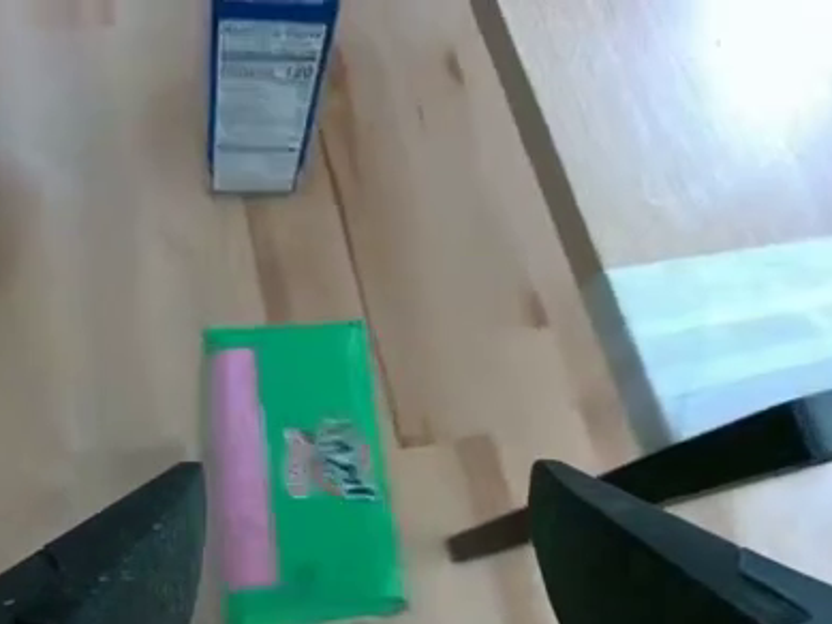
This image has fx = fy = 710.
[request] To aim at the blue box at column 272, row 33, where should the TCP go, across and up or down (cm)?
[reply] 2.5 left and 8.3 up
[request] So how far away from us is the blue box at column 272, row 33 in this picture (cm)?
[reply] 23.5
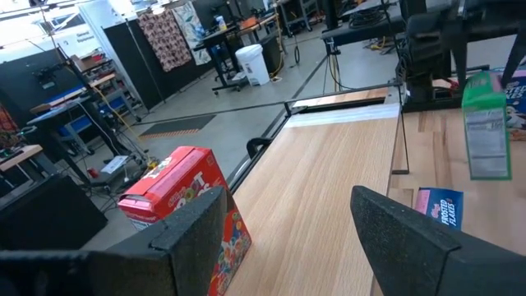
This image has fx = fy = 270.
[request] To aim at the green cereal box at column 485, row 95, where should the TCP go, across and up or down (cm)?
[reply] 24.3 right and 1.1 up
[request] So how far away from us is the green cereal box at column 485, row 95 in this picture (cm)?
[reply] 30.4
